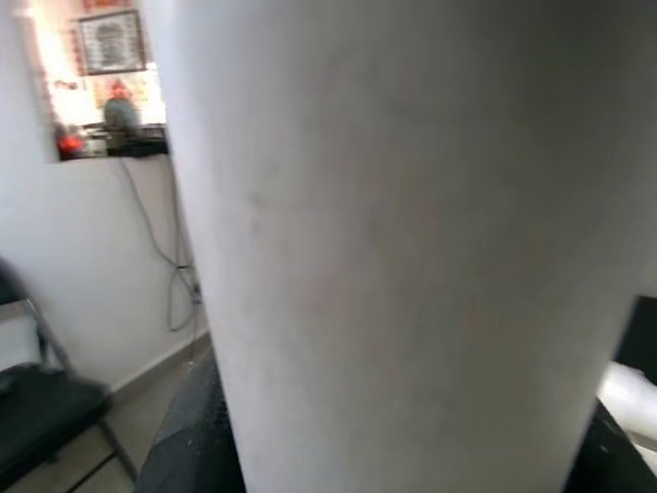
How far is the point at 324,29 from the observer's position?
0.04 meters

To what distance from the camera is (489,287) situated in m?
0.05

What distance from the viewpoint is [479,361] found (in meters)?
0.05

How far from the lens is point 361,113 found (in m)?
0.04

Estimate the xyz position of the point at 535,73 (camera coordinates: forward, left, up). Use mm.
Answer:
(40, -20, 16)

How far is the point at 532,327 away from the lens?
5.0cm

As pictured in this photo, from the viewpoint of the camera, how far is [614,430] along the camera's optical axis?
6.6 cm

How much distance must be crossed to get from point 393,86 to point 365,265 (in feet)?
0.06

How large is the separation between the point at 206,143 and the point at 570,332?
5.0 cm

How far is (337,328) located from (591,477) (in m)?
0.05

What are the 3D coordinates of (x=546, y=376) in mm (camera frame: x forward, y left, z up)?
(54, -28, -17)

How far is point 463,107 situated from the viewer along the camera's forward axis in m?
0.04

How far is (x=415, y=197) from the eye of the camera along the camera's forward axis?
1.74 inches

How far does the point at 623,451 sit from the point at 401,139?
0.197ft

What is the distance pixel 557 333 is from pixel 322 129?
1.49 inches

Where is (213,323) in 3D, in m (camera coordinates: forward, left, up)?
(0.062, 0.017, -0.012)

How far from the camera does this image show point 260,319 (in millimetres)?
54

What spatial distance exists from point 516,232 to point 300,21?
0.03 metres
